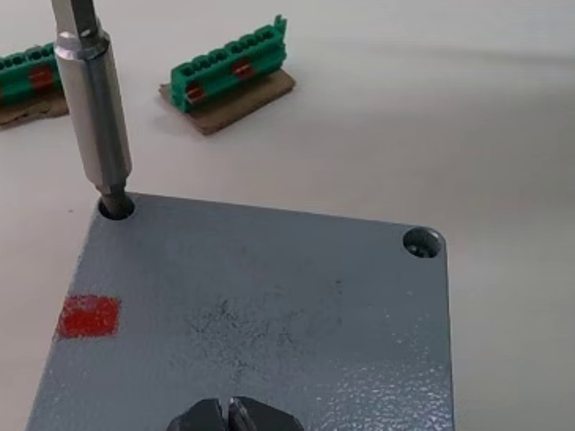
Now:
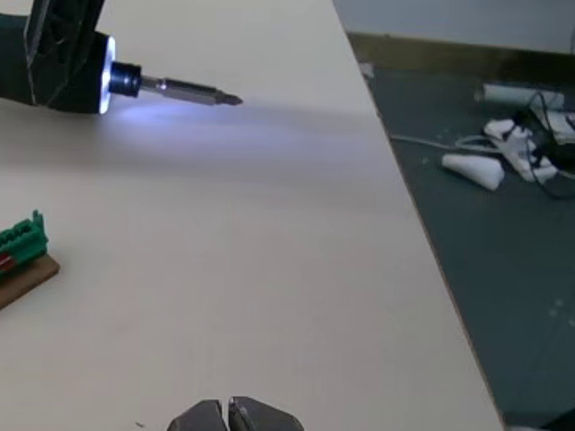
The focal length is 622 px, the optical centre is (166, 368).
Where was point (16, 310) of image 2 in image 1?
[249, 124]
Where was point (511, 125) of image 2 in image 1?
out of view
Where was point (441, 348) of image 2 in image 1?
out of view
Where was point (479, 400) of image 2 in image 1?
out of view
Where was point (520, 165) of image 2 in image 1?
out of view
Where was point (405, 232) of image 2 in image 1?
out of view
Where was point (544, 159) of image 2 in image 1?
out of view
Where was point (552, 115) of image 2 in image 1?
out of view
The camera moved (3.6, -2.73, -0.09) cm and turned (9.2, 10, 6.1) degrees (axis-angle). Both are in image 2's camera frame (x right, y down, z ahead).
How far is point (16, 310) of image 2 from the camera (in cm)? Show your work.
Same point in image 1: (249, 124)
Lens distortion: small
Corrected for the turn = (249, 124) rotated by (-9.2, -10, -6.1) degrees = (119, 233)
Shift in x = 119 − 16 = 103 px
Pixels from centre = 119 − 166 = -47 px
Depth = (focal length × move right − pixels from centre × move ahead) ÷ shift = (622 × 3.6 − (-47) × (-0.09)) ÷ 103 = (2239.2 − 4.23) ÷ 103 = 2234.97 ÷ 103 = 21.7 cm
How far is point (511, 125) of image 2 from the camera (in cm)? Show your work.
Same point in image 1: out of view, so can't triangulate
Depth by eye ≈ 140.0 cm
